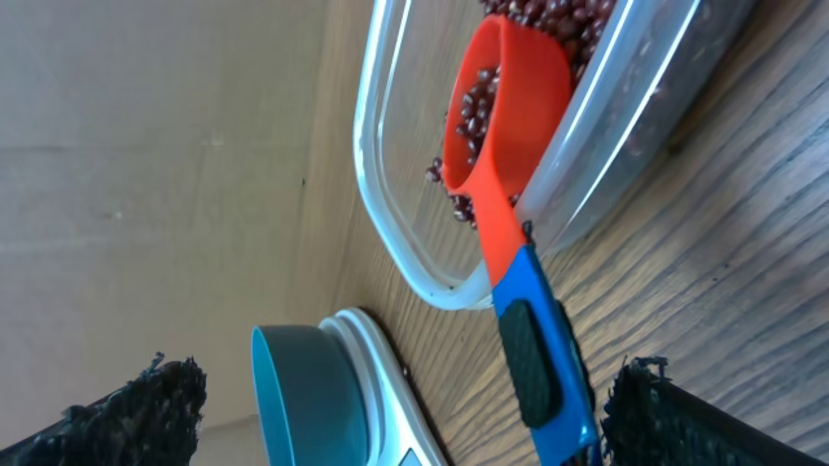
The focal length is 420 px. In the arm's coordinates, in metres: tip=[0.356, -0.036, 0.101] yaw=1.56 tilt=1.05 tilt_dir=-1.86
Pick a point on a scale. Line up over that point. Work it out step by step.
Scale: pixel (402, 439)
Where the gripper would land: (682, 298)
Error right in the picture ≈ -0.178 m
Error up in the picture ≈ -0.168 m
Picture right, in the arm's axes = (cos(yaw), sin(yaw)) = (cos(1.56), sin(1.56)) = (0.011, 1.000)
Picture up, in the arm's axes = (-sin(yaw), cos(yaw)) = (-1.000, 0.011)
Move = error right × picture right + error up × picture up = -0.178 × (0.011, 1.000) + (-0.168) × (-1.000, 0.011) = (0.166, -0.180) m
Target = tip + move = (0.356, -0.036) + (0.166, -0.180) = (0.522, -0.216) m
Distance to move = √(0.166² + (-0.180)²) = 0.245 m
Lined up to begin with (within 0.02 m)? 0.245 ≥ 0.02, so no
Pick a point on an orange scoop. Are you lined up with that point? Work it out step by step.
Orange scoop: pixel (511, 45)
Where the gripper would land: (682, 298)
Error right in the picture ≈ -0.029 m
Error up in the picture ≈ 0.085 m
Picture right, in the arm's axes = (cos(yaw), sin(yaw)) = (cos(1.56), sin(1.56)) = (0.011, 1.000)
Picture up, in the arm's axes = (-sin(yaw), cos(yaw)) = (-1.000, 0.011)
Move = error right × picture right + error up × picture up = -0.029 × (0.011, 1.000) + 0.085 × (-1.000, 0.011) = (-0.085, -0.028) m
Target = tip + move = (0.356, -0.036) + (-0.085, -0.028) = (0.271, -0.064) m
Distance to move = √((-0.085)² + (-0.028)²) = 0.089 m
Lined up (within 0.02 m)? 0.089 ≥ 0.02, so no
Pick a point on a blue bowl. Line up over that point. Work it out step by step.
Blue bowl: pixel (308, 396)
Where the gripper would land: (682, 298)
Error right in the picture ≈ -0.205 m
Error up in the picture ≈ -0.125 m
Picture right, in the arm's axes = (cos(yaw), sin(yaw)) = (cos(1.56), sin(1.56)) = (0.011, 1.000)
Picture up, in the arm's axes = (-sin(yaw), cos(yaw)) = (-1.000, 0.011)
Move = error right × picture right + error up × picture up = -0.205 × (0.011, 1.000) + (-0.125) × (-1.000, 0.011) = (0.123, -0.206) m
Target = tip + move = (0.356, -0.036) + (0.123, -0.206) = (0.479, -0.242) m
Distance to move = √(0.123² + (-0.206)²) = 0.240 m
Lined up to begin with (within 0.02 m)? 0.240 ≥ 0.02, so no
